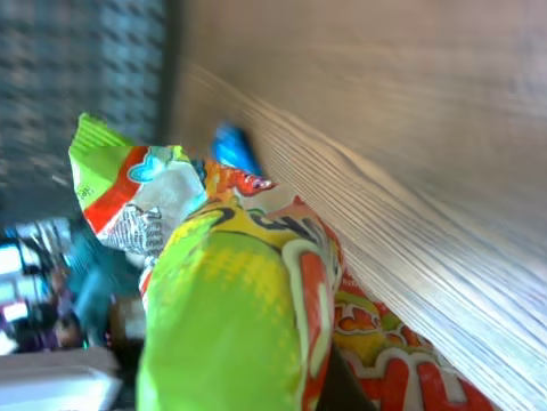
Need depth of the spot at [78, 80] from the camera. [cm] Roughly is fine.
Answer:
Around 45 cm.
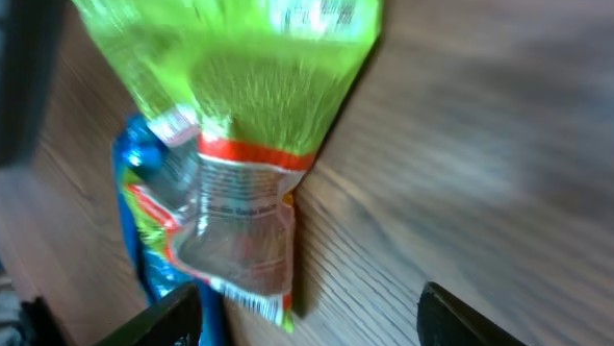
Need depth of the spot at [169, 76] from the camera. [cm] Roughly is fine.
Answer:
Around 15 cm.
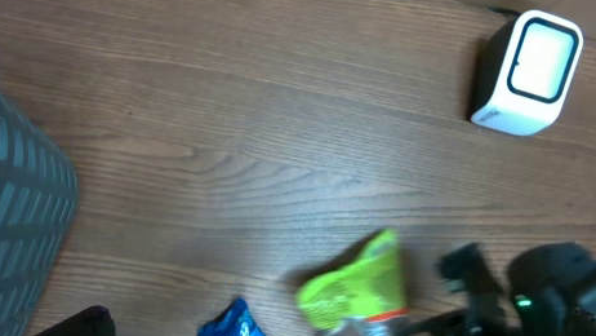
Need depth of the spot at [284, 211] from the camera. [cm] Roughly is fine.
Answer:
Around 46 cm.
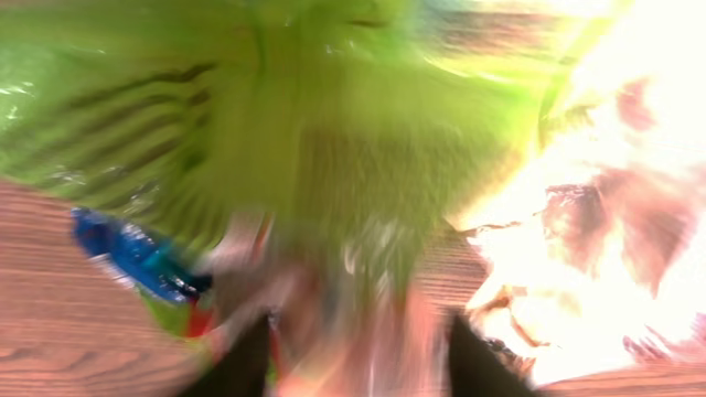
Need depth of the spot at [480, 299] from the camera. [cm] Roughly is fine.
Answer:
Around 20 cm.
